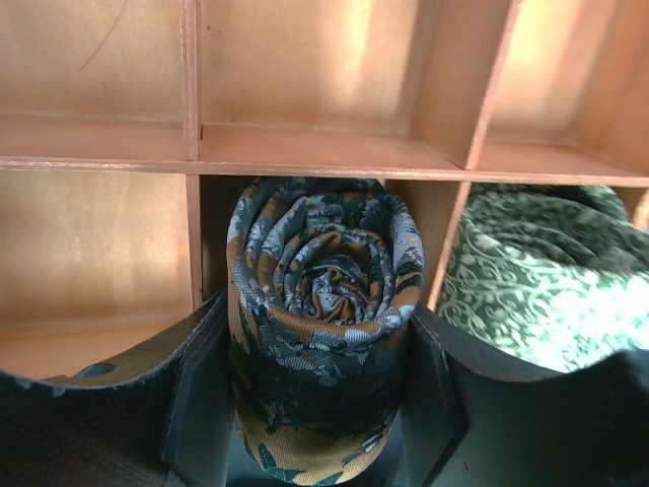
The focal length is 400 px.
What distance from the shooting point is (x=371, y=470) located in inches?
10.15

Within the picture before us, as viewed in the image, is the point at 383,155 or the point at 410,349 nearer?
the point at 410,349

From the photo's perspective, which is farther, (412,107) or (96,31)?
(412,107)

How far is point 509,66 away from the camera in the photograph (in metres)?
0.16

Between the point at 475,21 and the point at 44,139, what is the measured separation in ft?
0.42

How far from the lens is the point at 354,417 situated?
0.10m

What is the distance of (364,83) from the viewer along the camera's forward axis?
149 millimetres

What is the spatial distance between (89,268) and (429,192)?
134 mm

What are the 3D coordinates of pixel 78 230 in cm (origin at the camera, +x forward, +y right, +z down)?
(14.8, -9.3, -0.6)

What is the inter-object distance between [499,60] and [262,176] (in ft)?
0.25

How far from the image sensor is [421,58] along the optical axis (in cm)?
15.0

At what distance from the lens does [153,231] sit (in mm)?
155

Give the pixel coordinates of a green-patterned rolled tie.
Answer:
[537, 284]

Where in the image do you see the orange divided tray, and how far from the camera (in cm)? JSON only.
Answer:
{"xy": [304, 150], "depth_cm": 12.5}

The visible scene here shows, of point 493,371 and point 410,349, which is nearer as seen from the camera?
point 493,371

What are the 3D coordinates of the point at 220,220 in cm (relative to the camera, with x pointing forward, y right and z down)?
(15.5, -4.1, -1.0)

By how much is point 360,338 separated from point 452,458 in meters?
0.03

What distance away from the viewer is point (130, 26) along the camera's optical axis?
123 millimetres

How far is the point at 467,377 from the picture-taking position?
0.07 metres
